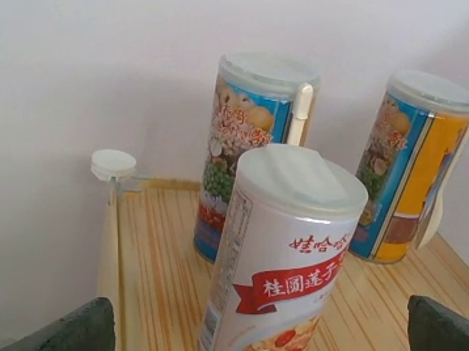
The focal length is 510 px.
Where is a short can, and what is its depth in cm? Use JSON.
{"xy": [425, 117], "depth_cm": 35.6}
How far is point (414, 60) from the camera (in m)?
0.581
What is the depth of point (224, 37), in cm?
49.8
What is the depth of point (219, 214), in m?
0.354
